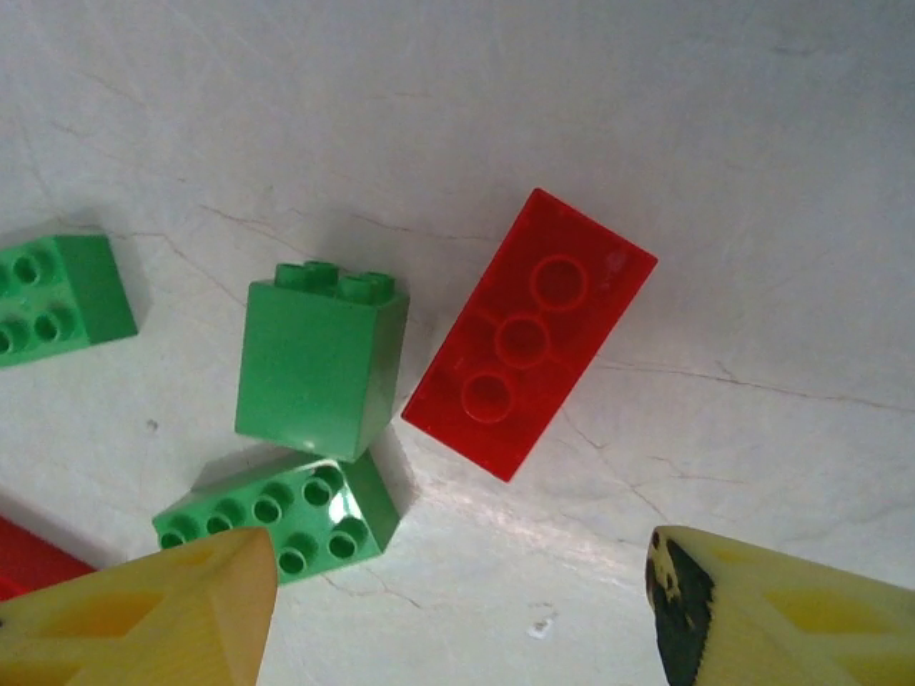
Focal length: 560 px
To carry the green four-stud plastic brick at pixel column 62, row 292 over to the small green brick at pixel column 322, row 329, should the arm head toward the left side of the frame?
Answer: No.
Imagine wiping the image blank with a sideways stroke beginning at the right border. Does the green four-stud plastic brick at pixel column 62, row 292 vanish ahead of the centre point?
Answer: No.
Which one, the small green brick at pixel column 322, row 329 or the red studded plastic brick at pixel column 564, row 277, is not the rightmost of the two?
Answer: The small green brick.
